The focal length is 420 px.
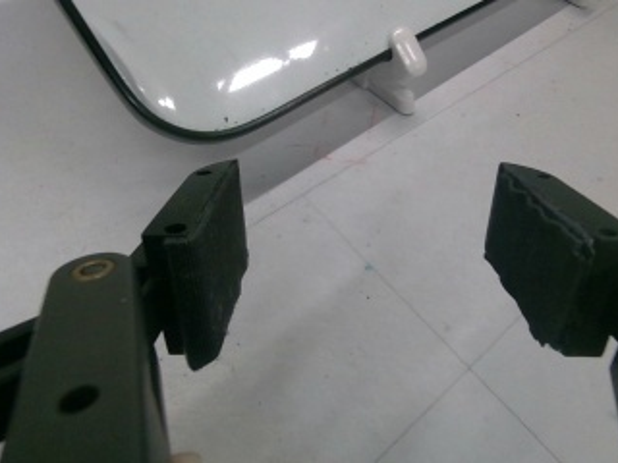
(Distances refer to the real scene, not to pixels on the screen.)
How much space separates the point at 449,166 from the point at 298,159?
0.224ft

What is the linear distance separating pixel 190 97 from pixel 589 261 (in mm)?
129

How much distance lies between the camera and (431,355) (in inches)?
5.51

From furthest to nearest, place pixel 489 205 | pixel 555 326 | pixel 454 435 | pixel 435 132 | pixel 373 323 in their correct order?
pixel 435 132
pixel 489 205
pixel 373 323
pixel 454 435
pixel 555 326

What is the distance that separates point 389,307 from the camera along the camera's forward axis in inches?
5.89

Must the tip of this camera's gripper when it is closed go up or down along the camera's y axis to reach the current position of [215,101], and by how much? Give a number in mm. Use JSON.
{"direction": "up", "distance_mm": 41}

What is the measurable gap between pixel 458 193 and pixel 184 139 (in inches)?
4.44

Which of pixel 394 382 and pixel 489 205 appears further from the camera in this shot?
pixel 489 205

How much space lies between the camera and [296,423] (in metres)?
0.129

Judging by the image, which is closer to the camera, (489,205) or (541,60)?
(489,205)

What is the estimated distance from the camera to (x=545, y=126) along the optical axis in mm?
201

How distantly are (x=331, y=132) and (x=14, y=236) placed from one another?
13.5 cm

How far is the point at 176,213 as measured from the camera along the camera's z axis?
0.283ft

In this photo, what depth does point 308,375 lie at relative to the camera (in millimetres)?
137

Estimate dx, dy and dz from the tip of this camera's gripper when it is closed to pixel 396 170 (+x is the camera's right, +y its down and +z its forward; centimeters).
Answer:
(2.6, -2.3, 7.8)

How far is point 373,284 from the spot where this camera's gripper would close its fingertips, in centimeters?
5.5

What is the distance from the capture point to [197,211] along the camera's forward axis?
3.41 inches

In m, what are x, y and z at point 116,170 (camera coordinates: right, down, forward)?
(-0.081, -0.026, 0.185)

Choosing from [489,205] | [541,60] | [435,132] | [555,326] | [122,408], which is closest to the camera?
[122,408]

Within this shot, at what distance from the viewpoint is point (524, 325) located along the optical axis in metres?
0.145

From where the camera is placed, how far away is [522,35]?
24.3 centimetres

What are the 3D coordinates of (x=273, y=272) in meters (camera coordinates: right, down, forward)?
(-0.013, 0.015, 0.158)

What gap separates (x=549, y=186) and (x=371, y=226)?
0.084m

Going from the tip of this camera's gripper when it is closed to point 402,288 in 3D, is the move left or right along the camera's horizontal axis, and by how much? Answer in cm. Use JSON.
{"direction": "right", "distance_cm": 2.2}

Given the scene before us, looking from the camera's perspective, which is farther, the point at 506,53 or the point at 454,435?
the point at 506,53

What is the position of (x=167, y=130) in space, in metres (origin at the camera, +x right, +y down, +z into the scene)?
(-0.047, -0.034, 0.145)

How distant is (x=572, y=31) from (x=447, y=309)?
214 mm
